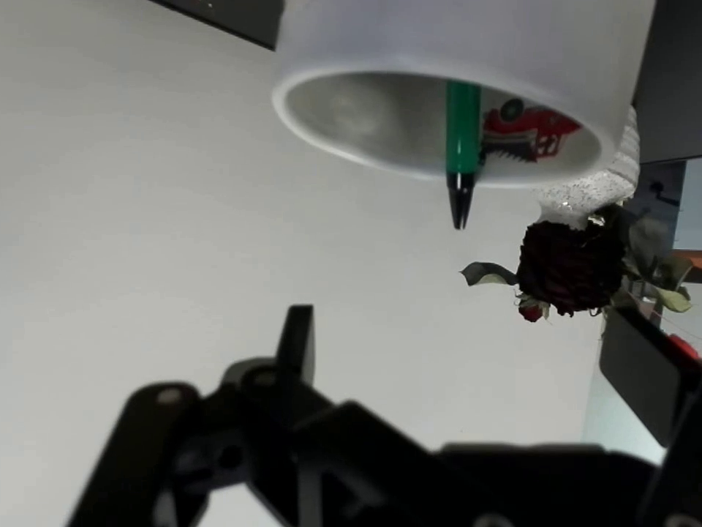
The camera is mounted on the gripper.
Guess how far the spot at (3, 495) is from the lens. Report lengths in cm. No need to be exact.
The spot at (3, 495) sits about 42 cm away.
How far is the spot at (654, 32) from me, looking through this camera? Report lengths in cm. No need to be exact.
Close to 26 cm.
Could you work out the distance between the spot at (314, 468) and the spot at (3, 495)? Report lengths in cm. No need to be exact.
I get 44 cm.
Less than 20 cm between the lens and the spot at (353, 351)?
No
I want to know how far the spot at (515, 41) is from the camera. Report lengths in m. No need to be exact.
Somewhere near 0.11 m.
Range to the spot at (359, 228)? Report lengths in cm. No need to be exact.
Maybe 52 cm.
